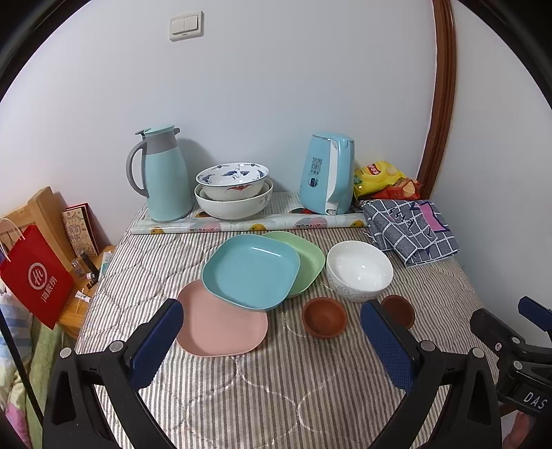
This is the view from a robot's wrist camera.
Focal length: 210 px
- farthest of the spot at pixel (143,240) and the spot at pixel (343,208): The spot at pixel (343,208)
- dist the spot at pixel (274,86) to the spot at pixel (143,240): 51.9cm
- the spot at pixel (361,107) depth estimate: 49.5cm
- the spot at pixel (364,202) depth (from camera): 48.7cm
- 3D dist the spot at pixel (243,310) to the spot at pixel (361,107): 61.5cm
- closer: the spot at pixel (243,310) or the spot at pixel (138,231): The spot at pixel (243,310)
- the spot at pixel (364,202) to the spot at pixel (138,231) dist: 57.5cm
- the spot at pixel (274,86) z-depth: 45.0cm
